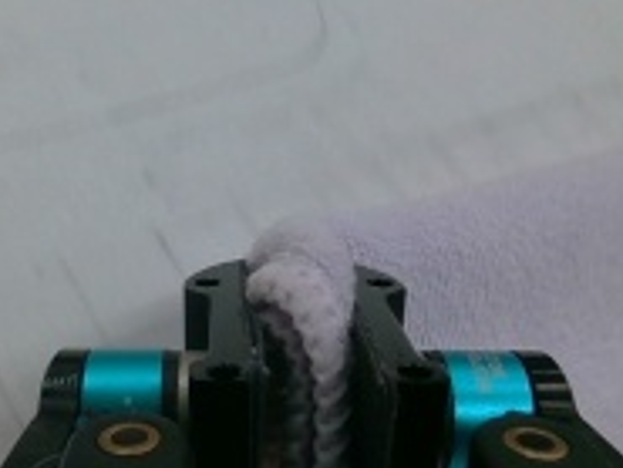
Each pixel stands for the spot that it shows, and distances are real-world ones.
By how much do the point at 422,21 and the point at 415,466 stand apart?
16.8 cm

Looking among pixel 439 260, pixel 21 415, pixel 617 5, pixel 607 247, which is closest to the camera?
pixel 21 415

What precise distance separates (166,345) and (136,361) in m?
0.047

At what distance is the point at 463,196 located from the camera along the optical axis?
17.8 centimetres

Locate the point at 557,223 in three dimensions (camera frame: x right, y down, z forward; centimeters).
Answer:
(5.7, -0.2, 18.1)

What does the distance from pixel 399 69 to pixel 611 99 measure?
0.069 metres

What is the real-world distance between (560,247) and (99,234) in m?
0.105

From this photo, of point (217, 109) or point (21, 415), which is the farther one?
point (217, 109)

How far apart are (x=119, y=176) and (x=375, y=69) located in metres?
0.083

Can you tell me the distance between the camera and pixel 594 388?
15.8 cm

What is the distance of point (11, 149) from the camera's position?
0.468 ft

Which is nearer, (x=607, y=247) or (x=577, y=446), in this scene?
(x=577, y=446)

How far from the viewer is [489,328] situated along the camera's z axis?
0.518 feet

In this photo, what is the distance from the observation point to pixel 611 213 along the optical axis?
0.623 ft

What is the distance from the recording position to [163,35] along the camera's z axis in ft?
0.591

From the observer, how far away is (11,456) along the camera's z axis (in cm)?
7.0

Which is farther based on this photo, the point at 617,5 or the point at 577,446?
the point at 617,5

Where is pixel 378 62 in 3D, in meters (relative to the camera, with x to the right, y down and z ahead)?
(0.017, -0.045, 0.203)

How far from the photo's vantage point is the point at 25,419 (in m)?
0.111

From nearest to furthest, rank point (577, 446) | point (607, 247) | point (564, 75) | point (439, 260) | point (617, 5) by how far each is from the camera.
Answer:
point (577, 446) → point (439, 260) → point (607, 247) → point (564, 75) → point (617, 5)

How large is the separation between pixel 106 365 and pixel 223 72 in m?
0.112

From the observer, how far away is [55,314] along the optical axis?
12.4 centimetres

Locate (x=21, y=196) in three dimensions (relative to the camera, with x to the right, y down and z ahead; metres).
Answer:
(-0.056, -0.007, 0.137)
